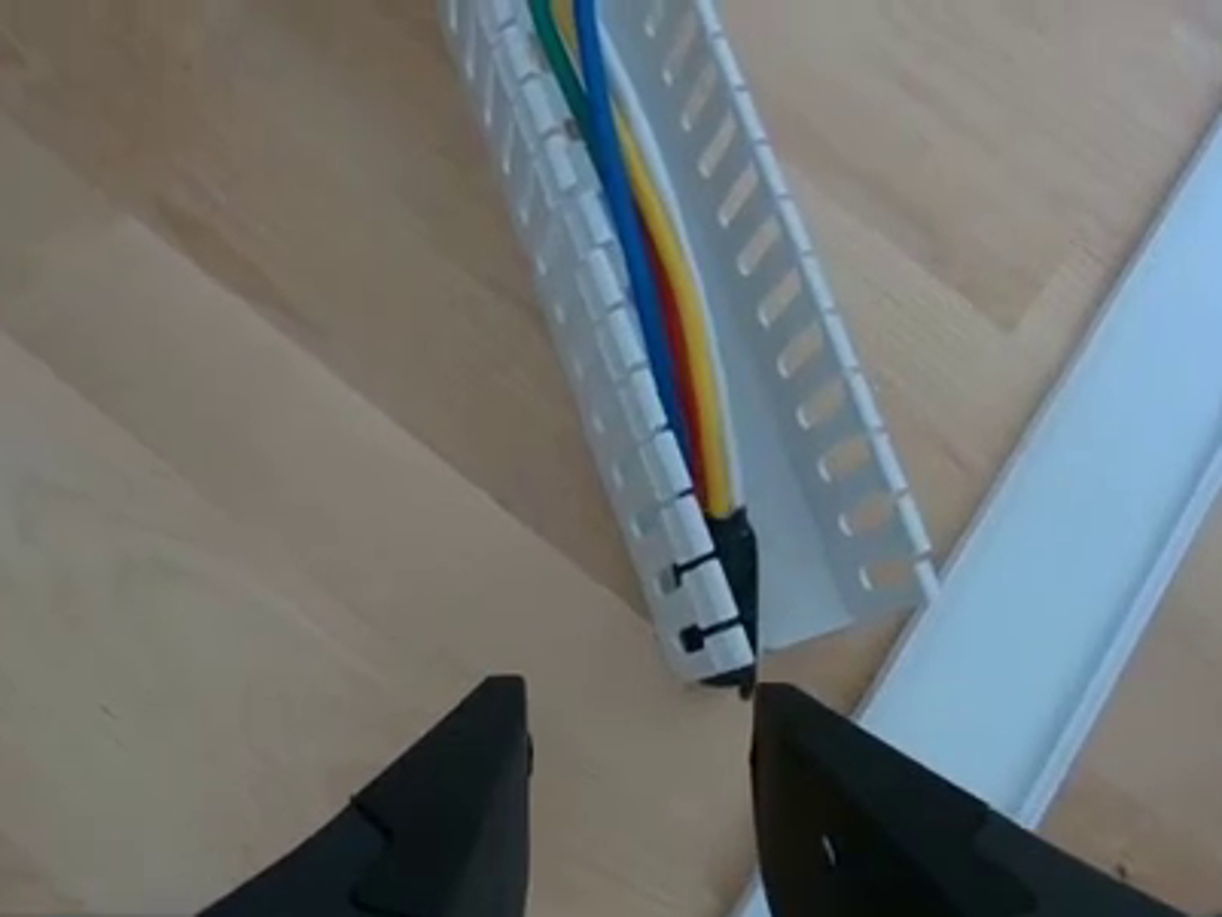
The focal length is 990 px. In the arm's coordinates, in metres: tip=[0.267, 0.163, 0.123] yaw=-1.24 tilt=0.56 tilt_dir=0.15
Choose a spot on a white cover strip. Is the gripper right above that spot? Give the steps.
White cover strip: at (1010, 656)
Where the gripper would land: (521, 729)
Gap right in the image ≈ 0.126 m
Gap up in the image ≈ 0.019 m
Image right, in the arm's axes = (cos(yaw), sin(yaw)) = (cos(-1.24), sin(-1.24)) = (0.325, -0.946)
Image up, in the arm's axes = (-sin(yaw), cos(yaw)) = (0.946, 0.325)
Move = gap right × image right + gap up × image up = 0.126 × (0.325, -0.946) + 0.019 × (0.946, 0.325) = (0.059, -0.113) m
Target = tip + move = (0.267, 0.163) + (0.059, -0.113) = (0.326, 0.050) m
Length of the move = √(0.059² + (-0.113)²) = 0.127 m
Lined up (within 0.02 m)? 0.127 ≥ 0.02, so no
